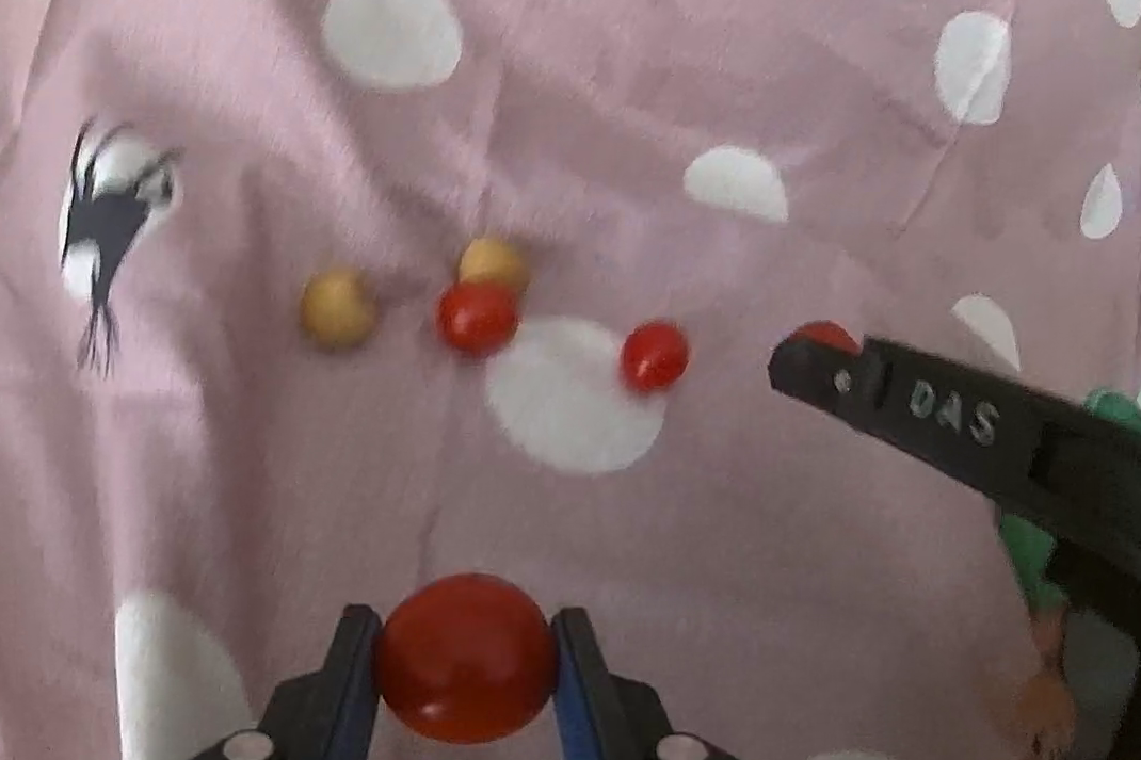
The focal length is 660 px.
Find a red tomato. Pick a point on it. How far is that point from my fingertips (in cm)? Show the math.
Where the fingertips would meet: pixel (472, 633), depth: about 13.1 cm
Red tomato: pixel (462, 667), depth: about 10.5 cm
Forward = object depth - fingertip depth = 10.5 - 13.1 = -2.6 cm
Right of the fingertips: about -0.2 cm
Down from the fingertips: about -0.1 cm
Straight-line distance = sqrt(forward^2 + right^2 + down^2) = sqrt((-2.6)^2 + (-0.2)^2 + (-0.1)^2) = 2.6 cm
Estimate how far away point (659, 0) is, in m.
0.242
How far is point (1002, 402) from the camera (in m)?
0.075
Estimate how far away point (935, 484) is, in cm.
21.2
